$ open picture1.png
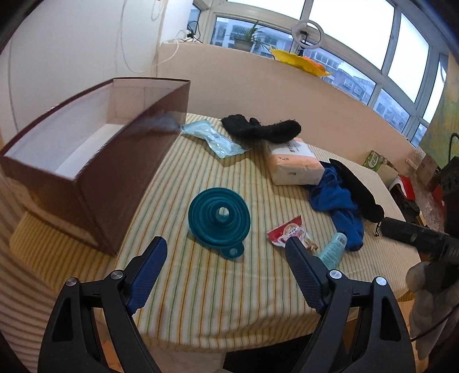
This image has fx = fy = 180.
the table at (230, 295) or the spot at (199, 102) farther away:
The spot at (199, 102)
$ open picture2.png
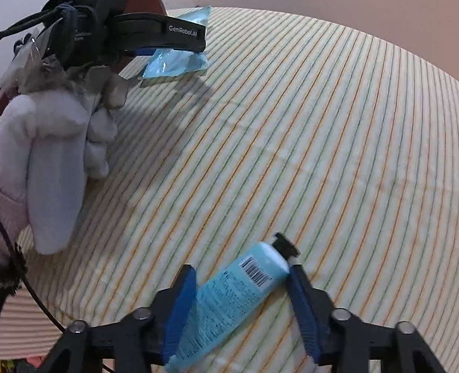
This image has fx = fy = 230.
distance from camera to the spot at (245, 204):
13 cm
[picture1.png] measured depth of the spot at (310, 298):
7 cm
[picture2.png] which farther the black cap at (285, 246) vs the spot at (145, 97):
The spot at (145, 97)
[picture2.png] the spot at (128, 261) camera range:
13 cm
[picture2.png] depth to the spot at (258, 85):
17 cm
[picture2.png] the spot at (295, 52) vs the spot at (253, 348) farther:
The spot at (295, 52)
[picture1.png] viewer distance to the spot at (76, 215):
10 cm
